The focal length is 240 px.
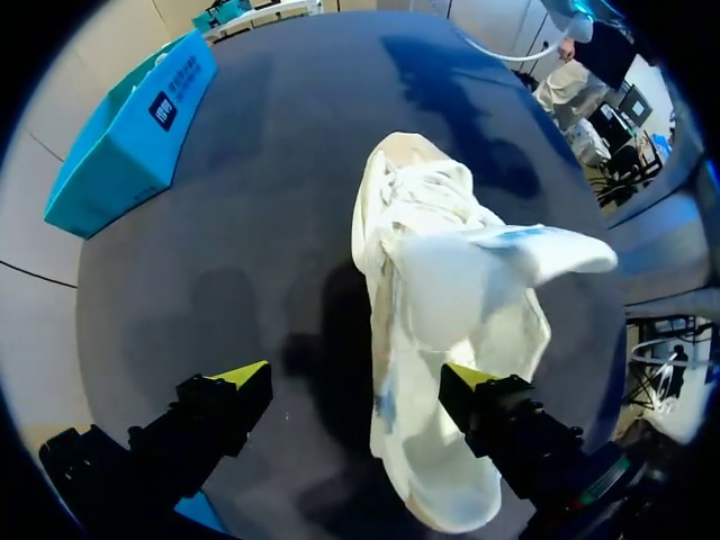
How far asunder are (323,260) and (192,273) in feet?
0.477

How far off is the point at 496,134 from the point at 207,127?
16.54 inches

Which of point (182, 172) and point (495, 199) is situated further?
point (182, 172)

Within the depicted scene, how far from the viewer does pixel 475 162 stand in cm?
22.8

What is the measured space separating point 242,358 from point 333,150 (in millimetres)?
232

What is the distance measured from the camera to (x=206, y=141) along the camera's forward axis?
0.251m

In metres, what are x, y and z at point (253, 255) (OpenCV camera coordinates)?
(-0.099, -0.019, 0.211)

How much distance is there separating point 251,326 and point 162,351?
0.432 feet

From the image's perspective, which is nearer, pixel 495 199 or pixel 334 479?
pixel 334 479

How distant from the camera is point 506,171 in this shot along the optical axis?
226 mm

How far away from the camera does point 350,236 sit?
21.2 centimetres

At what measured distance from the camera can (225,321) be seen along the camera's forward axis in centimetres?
19.9

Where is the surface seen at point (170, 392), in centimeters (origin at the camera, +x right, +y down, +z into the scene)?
(-21.2, 13.2, 18.2)

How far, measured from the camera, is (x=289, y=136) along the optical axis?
0.242 meters

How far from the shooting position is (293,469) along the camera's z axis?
16.7cm

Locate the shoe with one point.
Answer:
(439, 339)

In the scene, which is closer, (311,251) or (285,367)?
(285,367)

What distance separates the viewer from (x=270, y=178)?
9.02 inches
